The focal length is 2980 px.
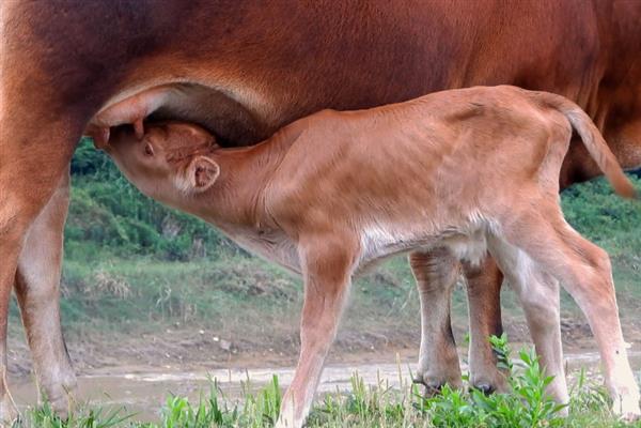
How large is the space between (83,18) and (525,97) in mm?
1954

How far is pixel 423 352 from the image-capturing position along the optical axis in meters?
13.3

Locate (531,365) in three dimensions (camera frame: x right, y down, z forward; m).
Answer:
(0.73, 0.53, 10.37)

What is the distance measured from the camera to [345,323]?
23.7 metres

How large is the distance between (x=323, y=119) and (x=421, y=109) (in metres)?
0.38

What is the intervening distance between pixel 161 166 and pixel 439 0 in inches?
52.3

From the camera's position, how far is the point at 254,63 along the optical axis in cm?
1134

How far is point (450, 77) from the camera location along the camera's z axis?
40.5ft

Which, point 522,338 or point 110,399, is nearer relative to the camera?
point 110,399

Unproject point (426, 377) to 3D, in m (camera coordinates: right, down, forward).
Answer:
(0.47, 0.72, 13.19)

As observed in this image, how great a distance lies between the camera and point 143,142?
11865 mm

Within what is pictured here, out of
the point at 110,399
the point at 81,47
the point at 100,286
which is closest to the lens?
the point at 81,47

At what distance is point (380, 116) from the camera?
1163 cm

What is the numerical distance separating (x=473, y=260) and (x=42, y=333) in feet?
5.79

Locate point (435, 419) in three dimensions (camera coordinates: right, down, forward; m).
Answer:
(0.42, 0.76, 10.99)

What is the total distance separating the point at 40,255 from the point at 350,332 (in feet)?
38.0

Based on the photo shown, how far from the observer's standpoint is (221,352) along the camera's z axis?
73.6ft

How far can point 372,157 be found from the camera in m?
11.5

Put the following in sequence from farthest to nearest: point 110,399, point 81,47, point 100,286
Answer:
point 100,286 > point 110,399 > point 81,47

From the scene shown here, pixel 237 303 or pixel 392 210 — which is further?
pixel 237 303

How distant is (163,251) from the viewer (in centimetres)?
2506

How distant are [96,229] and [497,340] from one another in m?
14.7

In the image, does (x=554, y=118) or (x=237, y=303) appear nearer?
(x=554, y=118)
